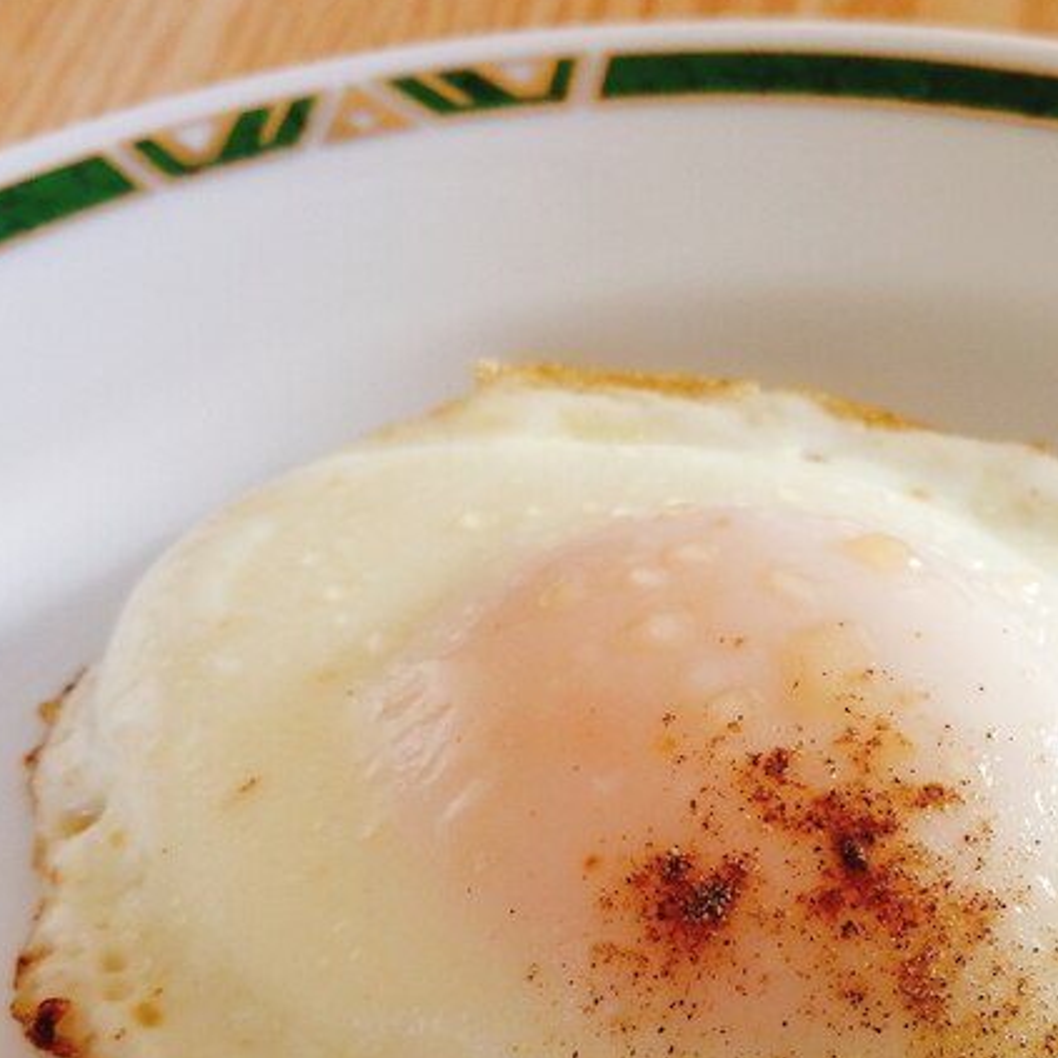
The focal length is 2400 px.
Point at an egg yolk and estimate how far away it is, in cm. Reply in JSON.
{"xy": [719, 771], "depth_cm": 16.1}
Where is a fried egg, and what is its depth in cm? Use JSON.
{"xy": [776, 819], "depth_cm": 16.0}
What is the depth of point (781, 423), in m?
0.196
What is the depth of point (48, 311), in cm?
20.3
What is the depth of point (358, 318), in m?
0.209
